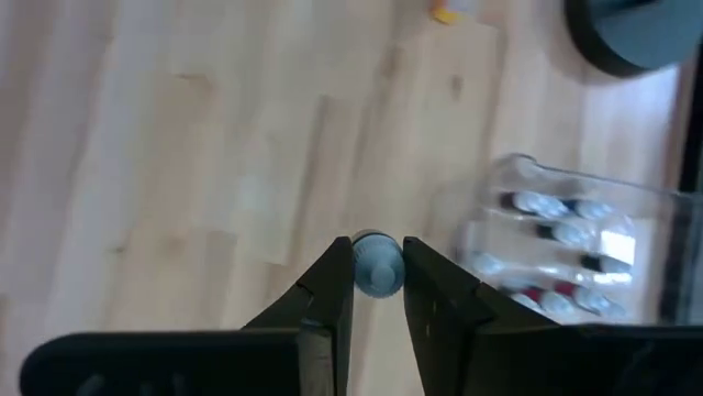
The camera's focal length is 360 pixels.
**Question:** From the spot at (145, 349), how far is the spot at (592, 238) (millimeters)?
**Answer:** About 438 millimeters.

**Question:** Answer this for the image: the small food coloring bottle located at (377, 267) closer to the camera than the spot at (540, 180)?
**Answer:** Yes.

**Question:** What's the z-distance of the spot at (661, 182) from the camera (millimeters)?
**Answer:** About 388 millimeters.

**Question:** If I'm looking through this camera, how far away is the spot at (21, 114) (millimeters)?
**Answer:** About 282 millimeters.

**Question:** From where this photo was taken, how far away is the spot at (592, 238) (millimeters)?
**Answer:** About 373 millimeters.

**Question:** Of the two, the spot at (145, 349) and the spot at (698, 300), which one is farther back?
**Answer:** The spot at (698, 300).

